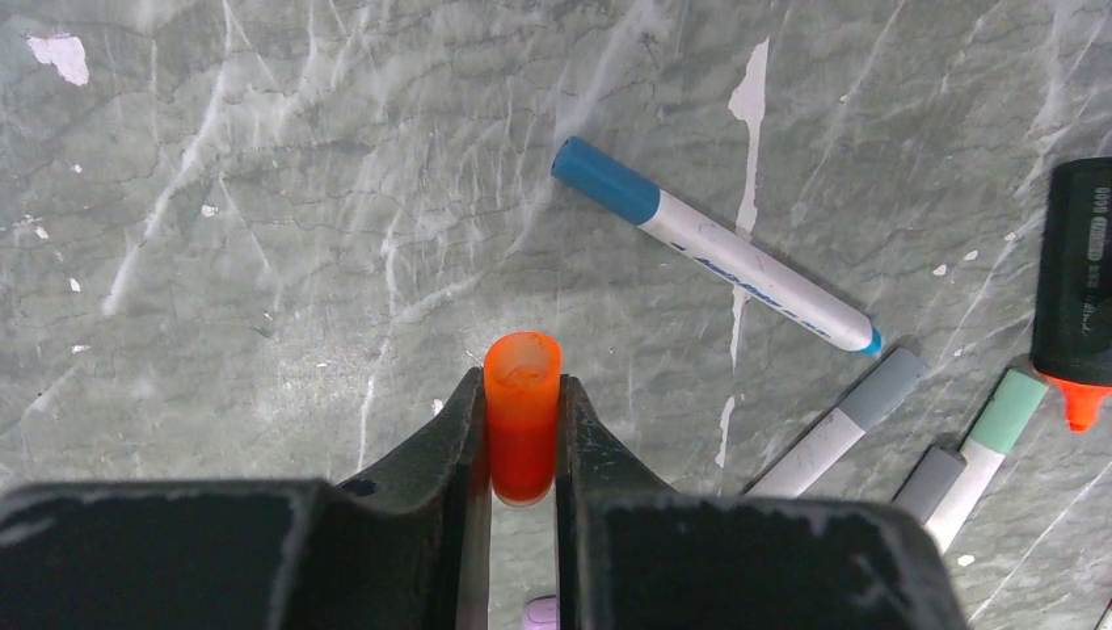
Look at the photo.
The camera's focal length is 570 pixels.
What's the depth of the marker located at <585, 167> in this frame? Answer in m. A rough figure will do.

about 0.15 meters

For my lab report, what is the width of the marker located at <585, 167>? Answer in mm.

about 13 millimeters

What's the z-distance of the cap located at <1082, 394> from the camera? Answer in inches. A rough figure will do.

about 8 inches

